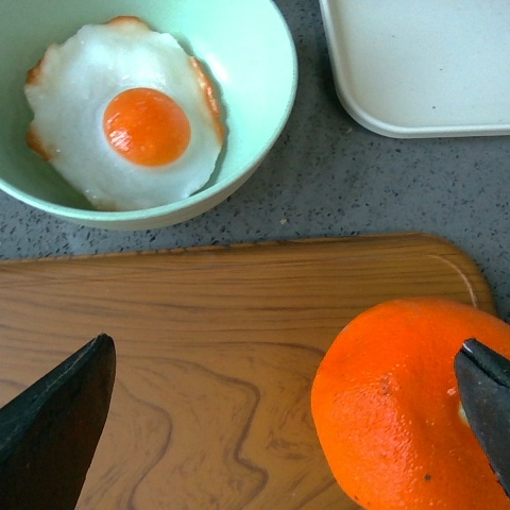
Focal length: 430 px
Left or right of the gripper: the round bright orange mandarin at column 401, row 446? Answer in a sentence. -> Relative to the end effector, the round bright orange mandarin at column 401, row 446 falls on the right.
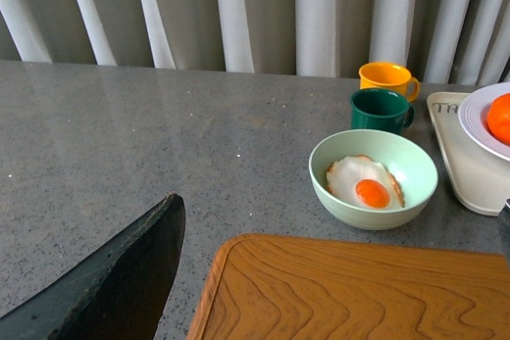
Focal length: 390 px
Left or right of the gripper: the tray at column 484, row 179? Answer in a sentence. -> Relative to the end effector, the tray at column 484, row 179 falls on the right.
